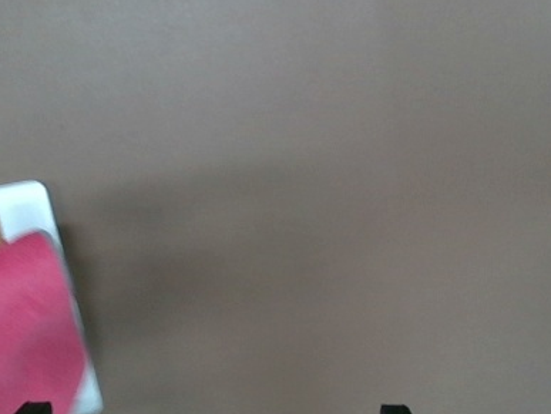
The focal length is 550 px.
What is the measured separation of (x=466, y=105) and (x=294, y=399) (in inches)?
14.33

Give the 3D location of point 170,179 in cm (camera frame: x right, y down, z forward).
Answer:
(-10.1, -2.6, 52.3)

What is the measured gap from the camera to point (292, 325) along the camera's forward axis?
0.586 metres

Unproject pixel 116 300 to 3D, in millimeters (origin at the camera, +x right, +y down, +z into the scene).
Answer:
(-157, 92, 535)

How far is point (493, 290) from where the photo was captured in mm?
637

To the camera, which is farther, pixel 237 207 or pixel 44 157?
pixel 237 207

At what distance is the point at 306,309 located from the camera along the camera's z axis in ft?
1.924

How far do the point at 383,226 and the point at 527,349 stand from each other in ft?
0.827

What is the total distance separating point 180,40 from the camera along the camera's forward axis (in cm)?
49.9

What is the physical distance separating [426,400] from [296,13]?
0.456m

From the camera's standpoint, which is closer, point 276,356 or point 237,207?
point 237,207

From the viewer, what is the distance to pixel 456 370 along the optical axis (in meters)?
0.650

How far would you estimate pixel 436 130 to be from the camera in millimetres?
578

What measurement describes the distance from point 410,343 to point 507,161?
22.7 centimetres

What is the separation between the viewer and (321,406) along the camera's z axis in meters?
0.616

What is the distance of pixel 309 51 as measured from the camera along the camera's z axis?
1.737 ft

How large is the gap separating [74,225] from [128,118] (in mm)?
112

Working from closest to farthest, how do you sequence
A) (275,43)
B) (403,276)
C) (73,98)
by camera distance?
(73,98), (275,43), (403,276)

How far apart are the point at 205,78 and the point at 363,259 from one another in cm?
24.9

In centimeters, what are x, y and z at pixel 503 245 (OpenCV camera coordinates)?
(25.5, 4.3, 62.8)

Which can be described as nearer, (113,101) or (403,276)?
(113,101)

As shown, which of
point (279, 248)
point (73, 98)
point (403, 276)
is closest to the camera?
point (73, 98)

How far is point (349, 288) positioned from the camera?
0.593 meters
